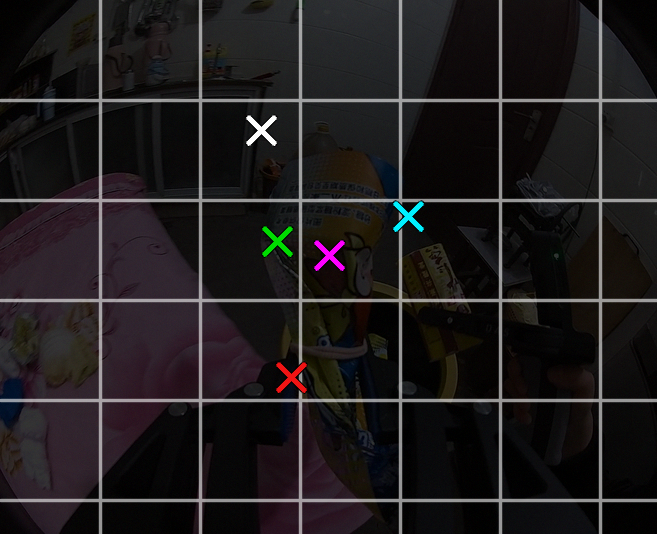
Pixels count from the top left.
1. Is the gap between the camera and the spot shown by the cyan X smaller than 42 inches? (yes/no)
no
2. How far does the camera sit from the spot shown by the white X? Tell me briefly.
Maybe 57.8 inches.
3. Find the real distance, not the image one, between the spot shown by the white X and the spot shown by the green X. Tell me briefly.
~69.0 inches
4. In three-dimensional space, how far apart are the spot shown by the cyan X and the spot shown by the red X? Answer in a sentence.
That's roughly 74.2 inches.
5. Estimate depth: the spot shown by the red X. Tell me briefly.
Around 3.4 inches.
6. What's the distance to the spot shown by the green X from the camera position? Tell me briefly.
Roughly 3.8 inches.
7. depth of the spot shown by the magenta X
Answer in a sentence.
I'd say 3.5 inches.
